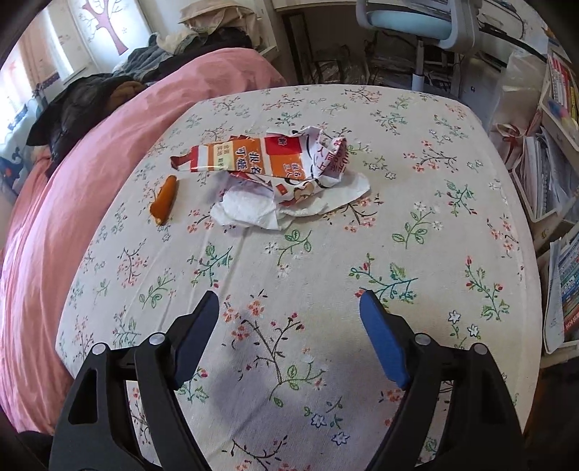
Where in the image can you see the floral bed sheet? Answer 'n/a' if you can't see it.
(x=362, y=236)
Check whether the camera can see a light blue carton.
no
Locate the small orange wrapper and estimate the distance from the camera (inches). Answer 'n/a' if you can't see it.
(x=164, y=200), 8.2 in
Estimate the distance that separates the surface at (x=404, y=263) and the crumpled white tissue at (x=250, y=210). Answer 'n/a' if you can't see it.
4.6 in
